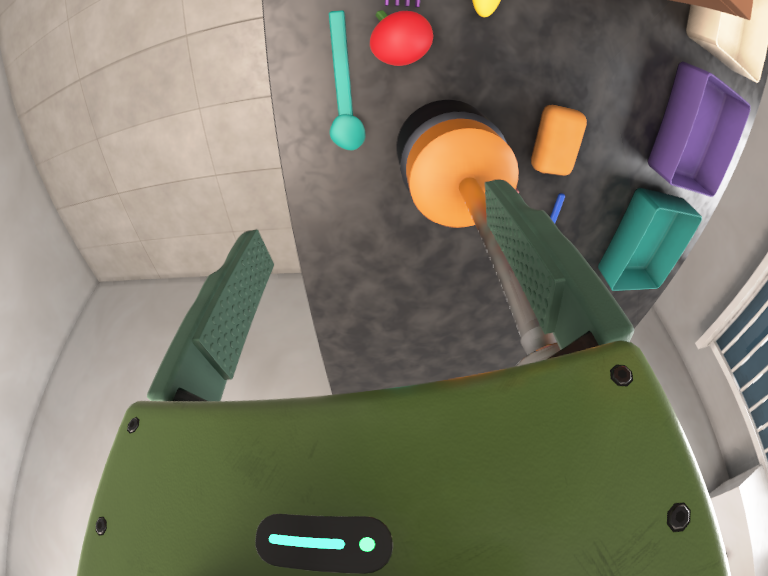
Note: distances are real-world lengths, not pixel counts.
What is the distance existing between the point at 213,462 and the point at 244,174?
1452 mm

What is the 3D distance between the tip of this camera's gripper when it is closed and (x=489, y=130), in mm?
194

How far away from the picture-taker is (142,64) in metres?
0.816

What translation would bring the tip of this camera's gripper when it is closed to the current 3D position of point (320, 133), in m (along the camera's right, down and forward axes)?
(-0.067, -0.147, 0.192)

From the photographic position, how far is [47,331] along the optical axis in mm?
1132

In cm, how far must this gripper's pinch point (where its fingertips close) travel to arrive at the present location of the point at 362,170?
25.8

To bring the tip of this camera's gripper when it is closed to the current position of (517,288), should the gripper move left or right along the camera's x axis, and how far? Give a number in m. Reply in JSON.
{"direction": "right", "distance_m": 0.087}

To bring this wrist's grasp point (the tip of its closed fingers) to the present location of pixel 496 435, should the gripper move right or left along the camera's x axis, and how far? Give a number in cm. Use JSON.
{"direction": "right", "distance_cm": 2.1}

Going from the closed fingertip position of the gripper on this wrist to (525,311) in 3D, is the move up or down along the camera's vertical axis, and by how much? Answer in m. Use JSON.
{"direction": "down", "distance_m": 0.042}

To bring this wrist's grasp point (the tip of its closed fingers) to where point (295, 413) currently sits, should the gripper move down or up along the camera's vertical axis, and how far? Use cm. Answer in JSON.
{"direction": "down", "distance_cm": 4.9}

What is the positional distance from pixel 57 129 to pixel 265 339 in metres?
1.594

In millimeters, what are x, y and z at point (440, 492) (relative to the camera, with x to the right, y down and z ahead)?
(7, 26, 35)

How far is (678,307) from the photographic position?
134.4 centimetres

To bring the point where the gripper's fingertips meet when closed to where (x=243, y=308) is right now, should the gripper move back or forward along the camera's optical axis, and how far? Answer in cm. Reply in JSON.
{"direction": "back", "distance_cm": 2.3}

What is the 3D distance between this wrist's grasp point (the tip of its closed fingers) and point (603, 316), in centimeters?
10.5

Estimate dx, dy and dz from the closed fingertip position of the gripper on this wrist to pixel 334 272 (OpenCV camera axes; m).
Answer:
(-0.071, 0.005, 0.351)

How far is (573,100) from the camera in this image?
30.2 centimetres

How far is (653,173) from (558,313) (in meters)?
0.509

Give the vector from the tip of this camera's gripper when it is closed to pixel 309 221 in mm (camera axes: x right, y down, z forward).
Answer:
(-95, -61, 280)

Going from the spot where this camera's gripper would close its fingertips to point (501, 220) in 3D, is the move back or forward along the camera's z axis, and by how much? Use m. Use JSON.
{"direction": "back", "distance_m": 0.028}
